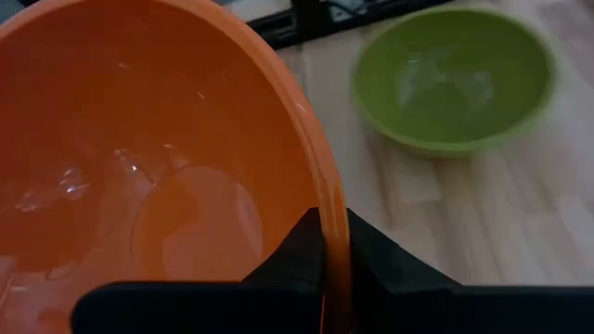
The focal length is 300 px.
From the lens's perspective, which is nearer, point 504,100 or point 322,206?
point 322,206

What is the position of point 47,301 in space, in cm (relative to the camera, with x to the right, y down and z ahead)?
(-13.0, 6.8, 15.3)

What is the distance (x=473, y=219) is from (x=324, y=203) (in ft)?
0.92

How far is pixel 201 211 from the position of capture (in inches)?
6.17

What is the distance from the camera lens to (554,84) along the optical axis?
0.26 m

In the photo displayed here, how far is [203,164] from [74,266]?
8.9 centimetres

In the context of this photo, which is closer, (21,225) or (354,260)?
(354,260)

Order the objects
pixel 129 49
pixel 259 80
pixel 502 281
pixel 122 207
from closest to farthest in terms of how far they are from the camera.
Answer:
pixel 259 80
pixel 129 49
pixel 122 207
pixel 502 281

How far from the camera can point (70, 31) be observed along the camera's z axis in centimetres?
14.0

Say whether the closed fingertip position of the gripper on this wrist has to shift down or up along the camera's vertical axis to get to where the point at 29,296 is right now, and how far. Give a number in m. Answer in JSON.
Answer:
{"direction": "down", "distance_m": 0.047}

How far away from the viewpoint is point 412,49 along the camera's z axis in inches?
14.50

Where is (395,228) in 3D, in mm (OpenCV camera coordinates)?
(104, 64, 318)

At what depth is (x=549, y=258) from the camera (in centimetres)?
26.7

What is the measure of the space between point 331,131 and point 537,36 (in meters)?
0.23

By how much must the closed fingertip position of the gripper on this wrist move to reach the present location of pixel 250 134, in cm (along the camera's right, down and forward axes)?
(-3.3, -3.4, 3.3)

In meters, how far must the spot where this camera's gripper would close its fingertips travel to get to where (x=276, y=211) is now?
0.04

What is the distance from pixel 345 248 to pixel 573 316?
5.1 centimetres

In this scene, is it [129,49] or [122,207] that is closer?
[129,49]

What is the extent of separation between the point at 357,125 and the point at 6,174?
33.8 centimetres

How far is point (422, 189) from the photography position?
1.083 ft

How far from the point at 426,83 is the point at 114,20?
34.6cm

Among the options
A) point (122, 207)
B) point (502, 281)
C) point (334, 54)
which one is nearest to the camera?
point (122, 207)

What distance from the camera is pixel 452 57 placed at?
0.36 meters

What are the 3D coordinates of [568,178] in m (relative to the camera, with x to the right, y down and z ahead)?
(0.267, 0.010, 0.293)

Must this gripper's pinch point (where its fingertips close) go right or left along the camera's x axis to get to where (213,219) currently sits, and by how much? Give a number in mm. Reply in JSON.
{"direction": "left", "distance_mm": 54}

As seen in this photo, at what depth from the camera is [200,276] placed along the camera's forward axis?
151mm

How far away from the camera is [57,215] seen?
16.2 cm
